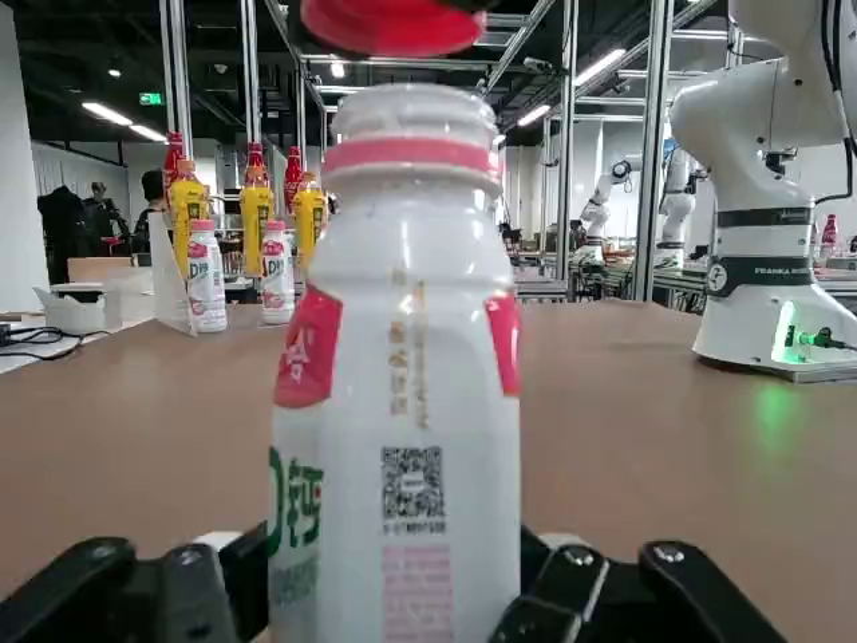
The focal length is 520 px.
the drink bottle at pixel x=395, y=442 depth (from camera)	10 cm
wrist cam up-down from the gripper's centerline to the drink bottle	up by 4 cm
